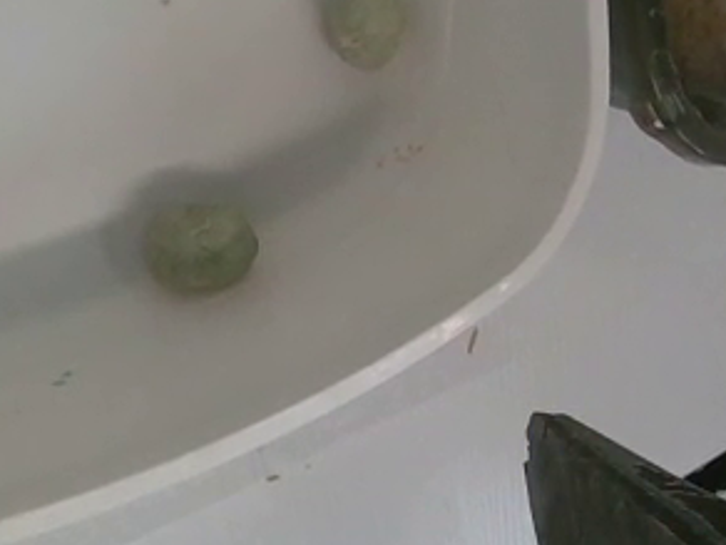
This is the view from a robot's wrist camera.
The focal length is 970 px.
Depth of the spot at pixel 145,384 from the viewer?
~28.6 cm
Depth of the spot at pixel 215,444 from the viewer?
~25.5 cm
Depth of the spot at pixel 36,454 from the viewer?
~25.1 cm
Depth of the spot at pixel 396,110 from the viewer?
~35.3 cm
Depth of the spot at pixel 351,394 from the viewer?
~27.9 cm
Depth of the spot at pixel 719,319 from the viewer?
~49.9 cm
